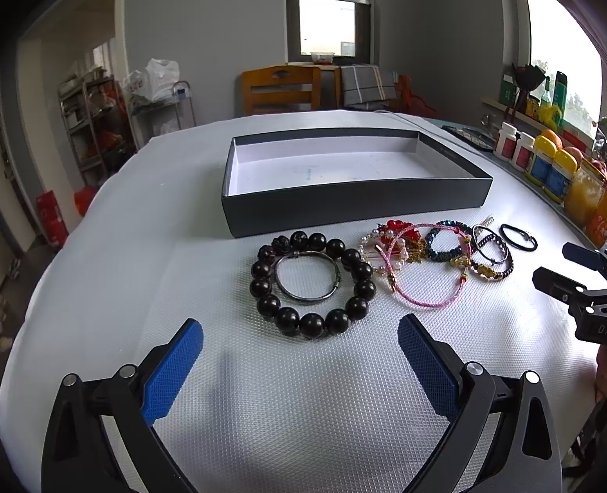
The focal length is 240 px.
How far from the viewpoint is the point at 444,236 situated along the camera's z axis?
201 millimetres

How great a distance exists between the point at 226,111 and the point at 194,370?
138.1 centimetres

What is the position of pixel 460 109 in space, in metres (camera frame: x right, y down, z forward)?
(0.828, -0.729, 0.921)

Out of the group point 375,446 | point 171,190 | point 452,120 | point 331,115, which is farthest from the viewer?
point 452,120

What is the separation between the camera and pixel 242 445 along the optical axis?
0.287 feet

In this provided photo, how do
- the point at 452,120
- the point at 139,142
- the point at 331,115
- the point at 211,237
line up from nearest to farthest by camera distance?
the point at 211,237 < the point at 331,115 < the point at 452,120 < the point at 139,142

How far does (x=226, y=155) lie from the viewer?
356mm

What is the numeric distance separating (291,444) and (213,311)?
0.098 m

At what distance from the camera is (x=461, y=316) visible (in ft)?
0.451

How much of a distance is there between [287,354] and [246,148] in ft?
0.903

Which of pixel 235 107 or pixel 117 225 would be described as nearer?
pixel 117 225

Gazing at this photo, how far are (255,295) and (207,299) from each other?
38 millimetres

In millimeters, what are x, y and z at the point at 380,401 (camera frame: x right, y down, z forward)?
(41, 82, 104)

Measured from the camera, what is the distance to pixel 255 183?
27.0cm

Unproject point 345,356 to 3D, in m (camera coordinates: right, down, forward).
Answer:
(0.024, 0.062, 0.125)

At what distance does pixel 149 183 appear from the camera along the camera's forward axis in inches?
11.99

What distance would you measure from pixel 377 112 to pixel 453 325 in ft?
2.185

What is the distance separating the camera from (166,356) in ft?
0.238

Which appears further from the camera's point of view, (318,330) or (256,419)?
(318,330)

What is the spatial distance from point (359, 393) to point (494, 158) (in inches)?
23.36

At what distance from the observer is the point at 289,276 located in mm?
171

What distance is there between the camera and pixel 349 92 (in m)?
1.047

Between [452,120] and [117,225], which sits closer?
[117,225]
